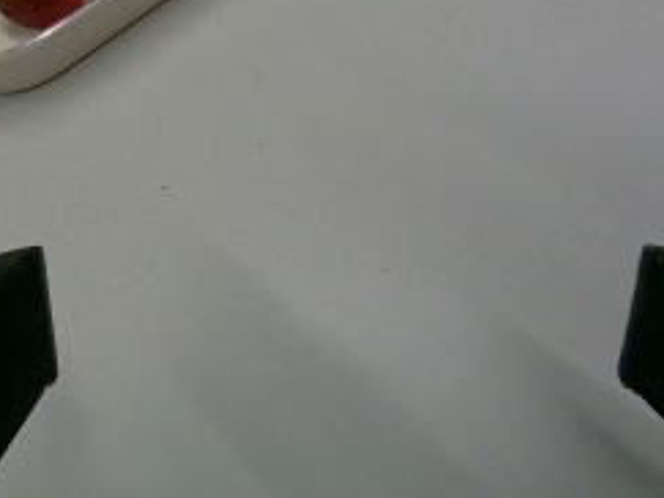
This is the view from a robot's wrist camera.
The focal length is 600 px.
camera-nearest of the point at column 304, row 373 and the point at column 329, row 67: point at column 304, row 373
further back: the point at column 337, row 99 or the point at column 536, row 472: point at column 337, row 99
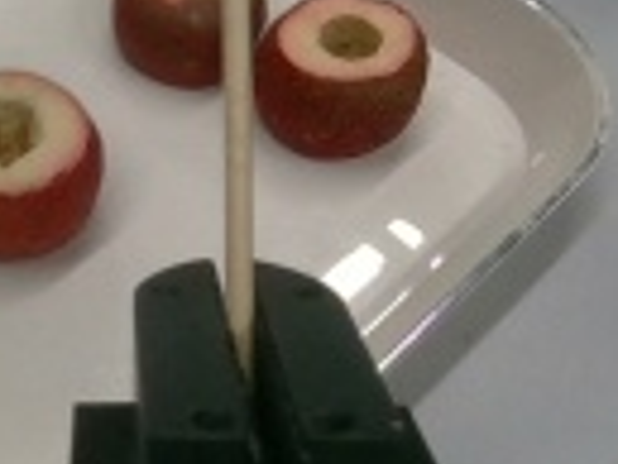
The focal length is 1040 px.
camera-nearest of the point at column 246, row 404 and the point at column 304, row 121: point at column 246, row 404
